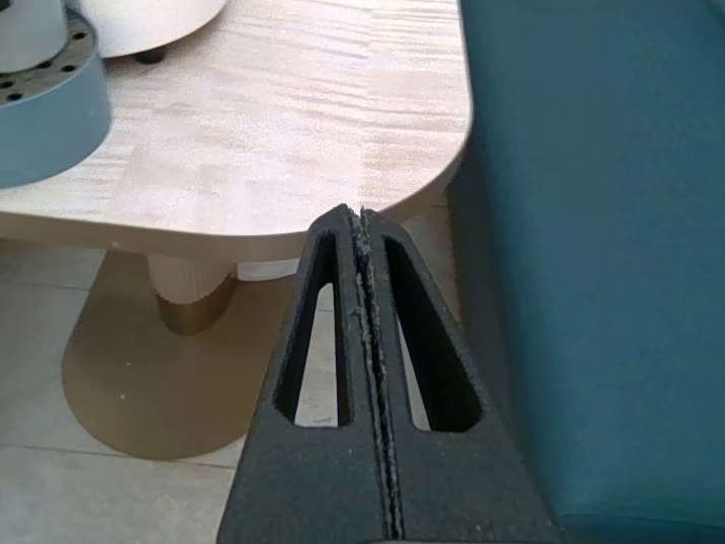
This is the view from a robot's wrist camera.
Please tell me whether pixel (163, 349) or pixel (291, 51) is farther from the camera. -> pixel (163, 349)
Is pixel (236, 252) in front of pixel (694, 399), as seen from the camera? (Y/N) -> Y
Please compute the straight-line distance between pixel (236, 252) and pixel (410, 38). -> approximately 0.245 m
What distance is pixel (218, 393) from the camera at? -> approximately 1.079 m
Camera-to-pixel (677, 9) range? -> approximately 1.250 m
What's the range from the camera to pixel (410, 38)? -> approximately 0.485 m
